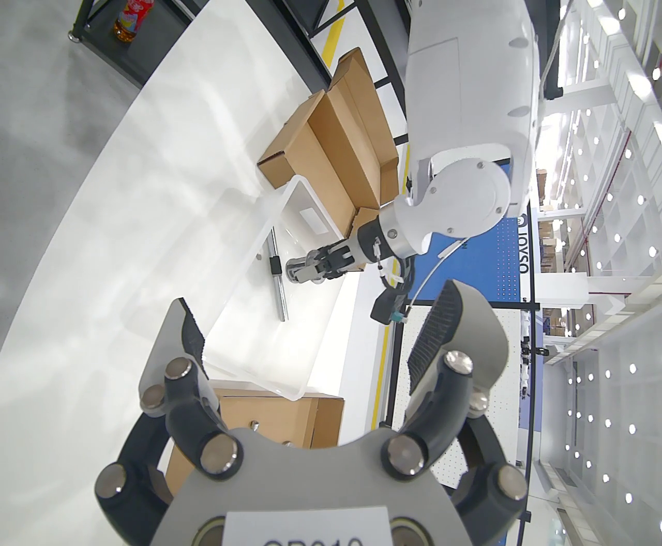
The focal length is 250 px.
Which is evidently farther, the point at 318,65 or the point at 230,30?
the point at 318,65

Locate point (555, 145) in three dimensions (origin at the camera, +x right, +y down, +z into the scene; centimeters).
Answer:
(345.1, -188.3, 343.2)

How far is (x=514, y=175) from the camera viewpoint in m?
0.217

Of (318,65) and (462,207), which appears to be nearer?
(462,207)

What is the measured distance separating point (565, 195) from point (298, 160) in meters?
5.038

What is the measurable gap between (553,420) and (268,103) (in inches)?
216.56

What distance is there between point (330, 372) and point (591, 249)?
4612 mm

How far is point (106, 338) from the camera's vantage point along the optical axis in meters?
0.256

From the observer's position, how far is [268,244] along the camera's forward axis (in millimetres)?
435

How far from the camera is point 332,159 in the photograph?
23.28 inches

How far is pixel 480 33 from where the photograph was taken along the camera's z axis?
16.5 centimetres

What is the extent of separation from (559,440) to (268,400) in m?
5.348

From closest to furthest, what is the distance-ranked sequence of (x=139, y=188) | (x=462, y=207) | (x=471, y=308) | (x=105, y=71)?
(x=471, y=308) → (x=462, y=207) → (x=139, y=188) → (x=105, y=71)

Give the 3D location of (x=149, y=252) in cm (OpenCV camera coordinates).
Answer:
(-21.1, -2.2, 29.0)

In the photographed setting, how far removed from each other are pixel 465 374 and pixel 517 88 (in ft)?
0.721

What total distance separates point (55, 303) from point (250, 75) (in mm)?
428

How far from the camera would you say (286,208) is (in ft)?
1.523

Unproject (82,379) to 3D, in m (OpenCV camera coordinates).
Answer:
(-0.248, 0.110, 0.237)

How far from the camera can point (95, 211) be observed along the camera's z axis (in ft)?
0.809

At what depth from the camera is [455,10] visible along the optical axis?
16.7 centimetres

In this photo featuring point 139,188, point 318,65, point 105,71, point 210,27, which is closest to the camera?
point 139,188

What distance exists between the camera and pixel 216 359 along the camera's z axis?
1.182 ft
